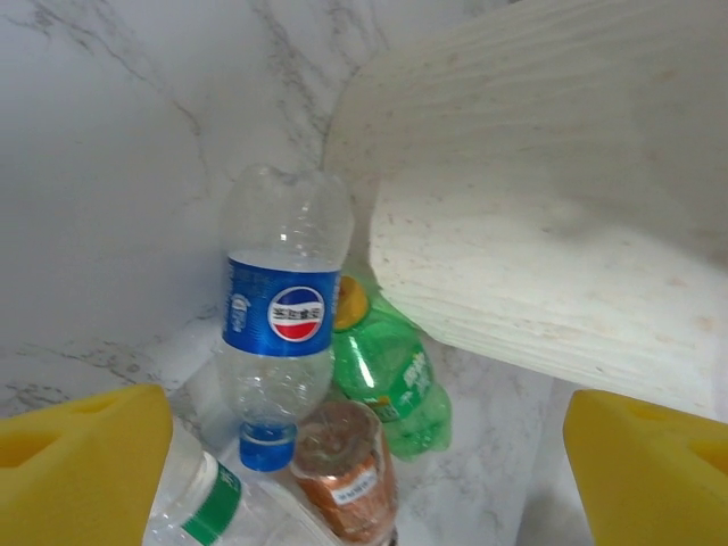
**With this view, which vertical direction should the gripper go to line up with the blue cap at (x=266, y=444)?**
down

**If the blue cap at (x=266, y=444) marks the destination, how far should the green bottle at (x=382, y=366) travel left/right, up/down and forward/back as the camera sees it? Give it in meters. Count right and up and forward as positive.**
(-0.063, -0.032, -0.041)

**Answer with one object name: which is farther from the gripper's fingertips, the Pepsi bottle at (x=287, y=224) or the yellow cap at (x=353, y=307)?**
yellow cap

